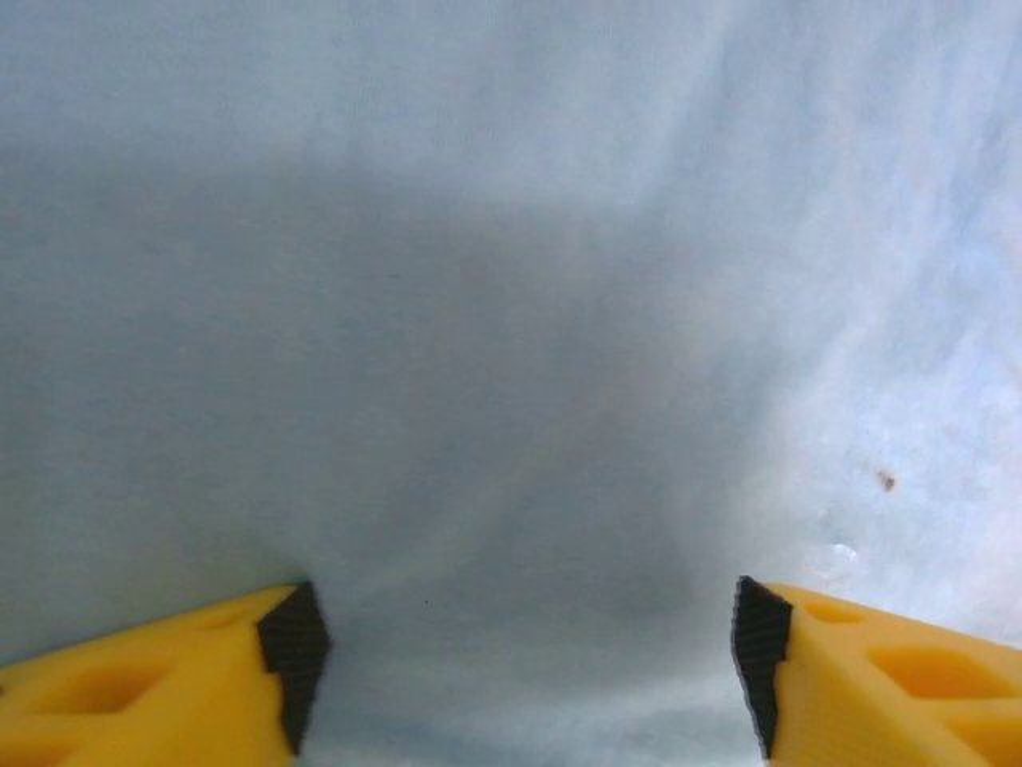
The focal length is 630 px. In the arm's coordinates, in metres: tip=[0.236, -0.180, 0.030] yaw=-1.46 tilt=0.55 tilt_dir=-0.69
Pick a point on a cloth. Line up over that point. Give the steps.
Cloth: pixel (519, 323)
Going straight down, the gripper lands at: (484, 579)
Error right in the image ≈ 0.007 m
Error up in the image ≈ 0.044 m
Image right, in the arm's axes = (cos(yaw), sin(yaw)) = (cos(-1.46), sin(-1.46)) = (0.111, -0.994)
Image up, in the arm's axes = (-sin(yaw), cos(yaw)) = (0.994, 0.111)
Move = error right × image right + error up × image up = 0.007 × (0.111, -0.994) + 0.044 × (0.994, 0.111) = (0.045, -0.002) m
Target = tip + move = (0.236, -0.180) + (0.045, -0.002) = (0.281, -0.182) m
Length of the move = √(0.045² + (-0.002)²) = 0.045 m
Lined up before moving (within 0.02 m)? 0.045 ≥ 0.02, so no
